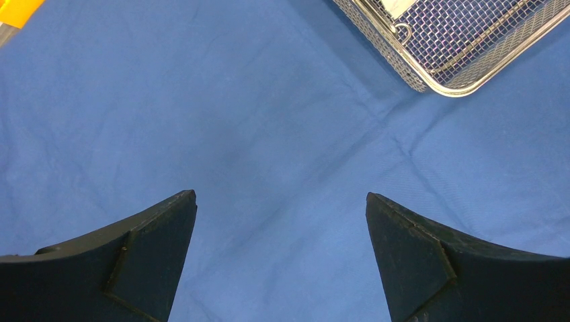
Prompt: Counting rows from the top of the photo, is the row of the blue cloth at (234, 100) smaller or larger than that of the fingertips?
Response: Smaller

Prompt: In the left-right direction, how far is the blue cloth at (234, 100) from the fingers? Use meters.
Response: Left: 0.052 meters

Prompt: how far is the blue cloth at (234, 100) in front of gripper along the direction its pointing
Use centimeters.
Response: 17.4 centimeters

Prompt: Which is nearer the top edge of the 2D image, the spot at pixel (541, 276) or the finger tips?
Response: The finger tips

